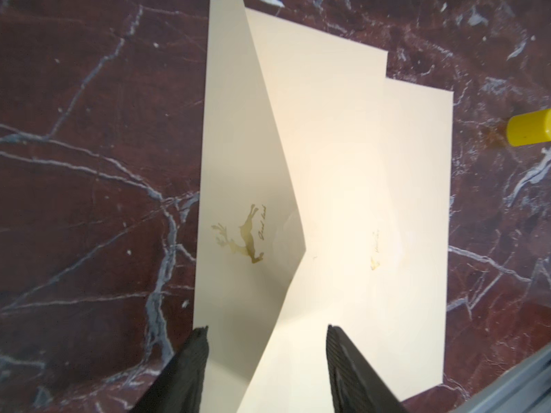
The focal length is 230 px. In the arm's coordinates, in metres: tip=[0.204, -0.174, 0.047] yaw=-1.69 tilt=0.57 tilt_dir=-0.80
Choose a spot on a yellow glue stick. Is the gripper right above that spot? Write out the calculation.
Yellow glue stick: at (536, 126)
Spot straight below the gripper: (242, 300)
Gap right in the picture ≈ 0.247 m
Gap up in the picture ≈ 0.107 m
Picture right, in the arm's axes = (cos(yaw), sin(yaw)) = (cos(-1.69), sin(-1.69)) = (-0.119, -0.993)
Picture up, in the arm's axes = (-sin(yaw), cos(yaw)) = (0.993, -0.119)
Move = gap right · picture right + gap up · picture up = 0.247 · (-0.119, -0.993) + 0.107 · (0.993, -0.119) = (0.077, -0.258) m
Goal = tip + move = (0.204, -0.174) + (0.077, -0.258) = (0.281, -0.432) m
Length of the move = √(0.077² + (-0.258)²) = 0.269 m
Lined up (within 0.02 m)? 0.269 ≥ 0.02, so no
